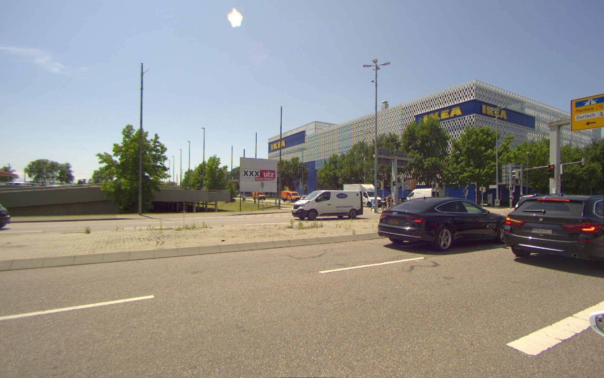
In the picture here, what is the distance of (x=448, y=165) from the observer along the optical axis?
63703 millimetres

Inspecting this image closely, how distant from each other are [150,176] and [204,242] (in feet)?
74.4

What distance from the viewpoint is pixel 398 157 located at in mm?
36807

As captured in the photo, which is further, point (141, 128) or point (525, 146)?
point (525, 146)

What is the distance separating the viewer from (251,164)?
40122mm

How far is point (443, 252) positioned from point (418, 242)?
4.73 feet

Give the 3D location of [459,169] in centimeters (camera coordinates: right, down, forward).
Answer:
(3109, -411, 6200)

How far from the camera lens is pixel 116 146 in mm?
27736

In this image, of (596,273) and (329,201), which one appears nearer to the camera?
(596,273)

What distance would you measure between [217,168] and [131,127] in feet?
153

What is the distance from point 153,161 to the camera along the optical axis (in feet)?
97.3

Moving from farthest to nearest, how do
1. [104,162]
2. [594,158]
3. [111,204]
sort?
[594,158] → [111,204] → [104,162]

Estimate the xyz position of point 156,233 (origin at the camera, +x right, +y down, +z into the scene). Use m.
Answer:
(-4.58, 1.25, 9.57)

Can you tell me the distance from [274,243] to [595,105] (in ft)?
65.9

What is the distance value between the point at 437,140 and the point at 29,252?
71878 mm

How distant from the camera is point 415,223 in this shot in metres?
7.89

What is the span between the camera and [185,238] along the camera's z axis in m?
8.35

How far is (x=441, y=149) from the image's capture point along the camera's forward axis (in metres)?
70.9

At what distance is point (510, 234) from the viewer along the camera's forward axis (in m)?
6.67

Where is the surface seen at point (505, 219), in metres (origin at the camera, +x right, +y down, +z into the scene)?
(4.47, 0.61, 6.89)

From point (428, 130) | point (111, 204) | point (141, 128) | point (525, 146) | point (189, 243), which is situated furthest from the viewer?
point (428, 130)

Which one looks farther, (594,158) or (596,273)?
(594,158)

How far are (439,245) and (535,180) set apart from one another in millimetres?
67954
